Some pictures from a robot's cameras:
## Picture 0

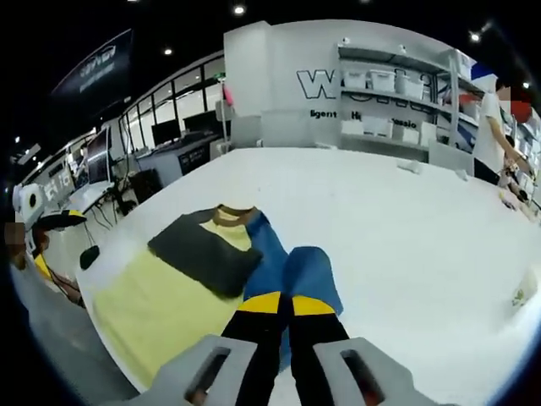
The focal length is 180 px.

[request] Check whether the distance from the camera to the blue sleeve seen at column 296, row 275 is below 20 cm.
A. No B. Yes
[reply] B. Yes
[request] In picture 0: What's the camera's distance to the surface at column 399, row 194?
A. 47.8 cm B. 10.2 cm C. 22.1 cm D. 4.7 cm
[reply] A. 47.8 cm
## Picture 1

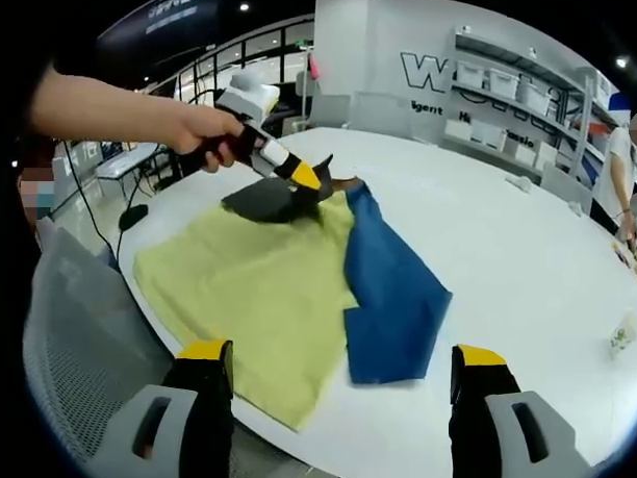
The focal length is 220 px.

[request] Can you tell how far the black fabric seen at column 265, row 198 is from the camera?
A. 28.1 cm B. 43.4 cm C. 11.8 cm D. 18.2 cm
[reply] B. 43.4 cm
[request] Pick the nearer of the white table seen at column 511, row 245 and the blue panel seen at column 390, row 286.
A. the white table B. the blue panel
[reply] B. the blue panel
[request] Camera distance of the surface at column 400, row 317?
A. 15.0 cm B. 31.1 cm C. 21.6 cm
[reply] C. 21.6 cm
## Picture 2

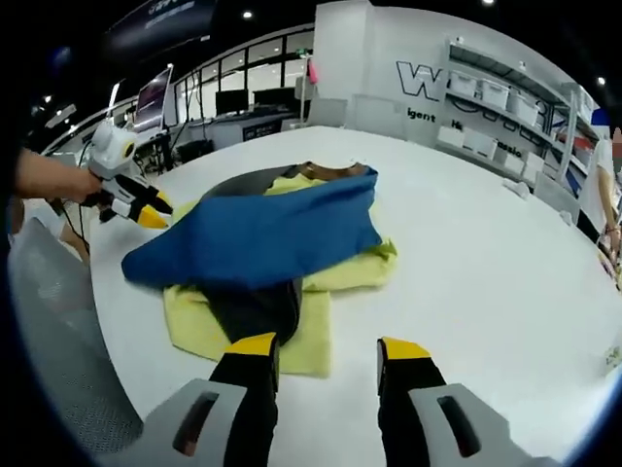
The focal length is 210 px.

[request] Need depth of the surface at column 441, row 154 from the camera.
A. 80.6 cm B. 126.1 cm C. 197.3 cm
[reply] A. 80.6 cm
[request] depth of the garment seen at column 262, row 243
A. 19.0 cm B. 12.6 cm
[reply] A. 19.0 cm
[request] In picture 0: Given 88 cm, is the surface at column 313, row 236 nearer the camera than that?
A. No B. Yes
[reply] B. Yes
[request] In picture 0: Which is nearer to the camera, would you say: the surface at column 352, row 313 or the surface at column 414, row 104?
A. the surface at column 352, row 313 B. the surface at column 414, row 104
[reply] A. the surface at column 352, row 313
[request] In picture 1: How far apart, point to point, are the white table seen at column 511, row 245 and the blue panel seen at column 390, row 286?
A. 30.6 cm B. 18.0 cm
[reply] A. 30.6 cm
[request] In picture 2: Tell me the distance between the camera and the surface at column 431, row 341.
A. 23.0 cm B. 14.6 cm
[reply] B. 14.6 cm
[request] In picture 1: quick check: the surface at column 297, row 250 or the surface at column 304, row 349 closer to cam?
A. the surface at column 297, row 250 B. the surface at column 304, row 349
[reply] B. the surface at column 304, row 349
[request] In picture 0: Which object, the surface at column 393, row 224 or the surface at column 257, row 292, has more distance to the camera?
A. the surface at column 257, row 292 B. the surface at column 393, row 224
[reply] B. the surface at column 393, row 224
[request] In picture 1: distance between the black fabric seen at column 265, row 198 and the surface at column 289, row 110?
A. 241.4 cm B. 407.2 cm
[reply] A. 241.4 cm
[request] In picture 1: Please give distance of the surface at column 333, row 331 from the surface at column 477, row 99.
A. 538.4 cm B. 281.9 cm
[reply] B. 281.9 cm
